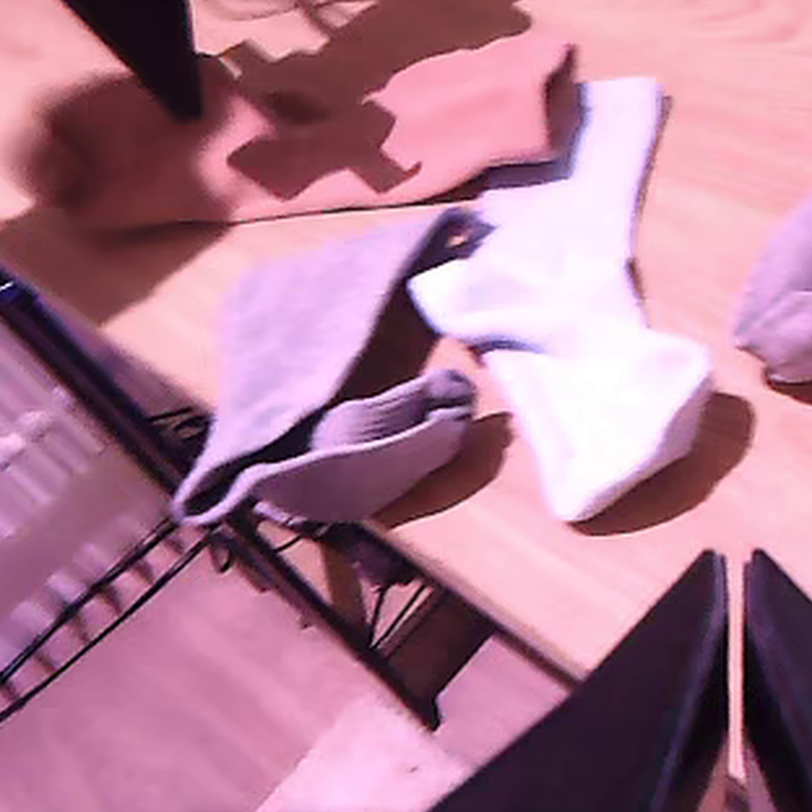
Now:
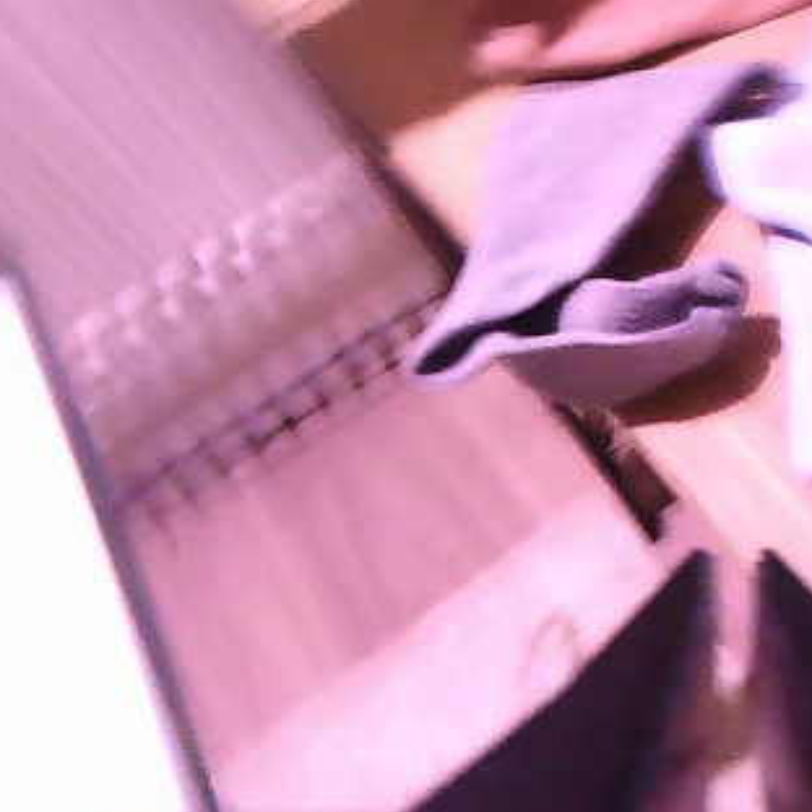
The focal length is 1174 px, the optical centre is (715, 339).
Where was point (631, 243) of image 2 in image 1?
[364, 371]
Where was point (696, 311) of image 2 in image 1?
[434, 413]
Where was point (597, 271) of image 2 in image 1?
[339, 398]
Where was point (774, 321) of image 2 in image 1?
[503, 416]
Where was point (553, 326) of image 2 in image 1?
[307, 448]
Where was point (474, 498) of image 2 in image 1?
[235, 731]
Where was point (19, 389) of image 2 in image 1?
out of view
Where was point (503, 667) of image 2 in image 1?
out of view
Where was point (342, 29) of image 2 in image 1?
[55, 244]
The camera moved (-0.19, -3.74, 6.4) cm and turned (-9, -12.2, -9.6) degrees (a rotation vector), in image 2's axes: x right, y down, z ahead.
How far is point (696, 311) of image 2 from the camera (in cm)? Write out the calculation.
Match in image 1: (434, 413)
Lens distortion: small
Without the rotation = (434, 413) rotated by (9, 12.2, 9.6) degrees = (695, 203)
Disparity in y = 203 - 311 = -108 px
Pixels from centre = 203 - 339 = -136 px
Depth = (focal length * move down - pixels from centre * move ahead) / disparity = (1174 * (-3.74) - (-136) * 6.4) / (-108) = (-4390.76 - (-870.4)) / (-108) = -3520.36 / (-108) = 32.6 cm
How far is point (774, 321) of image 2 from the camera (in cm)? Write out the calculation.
Match in image 1: (503, 416)
Lens distortion: small
Without the rotation = (503, 416) rotated by (9, 12.2, 9.6) degrees = (760, 216)
Disparity in y = 216 - 321 = -105 px
Pixels from centre = 216 - 339 = -123 px
Depth = (focal length * move down - pixels from centre * move ahead) / disparity = (1174 * (-3.74) - (-123) * 6.4) / (-105) = (-4390.76 - (-787.2)) / (-105) = -3603.56 / (-105) = 34.3 cm
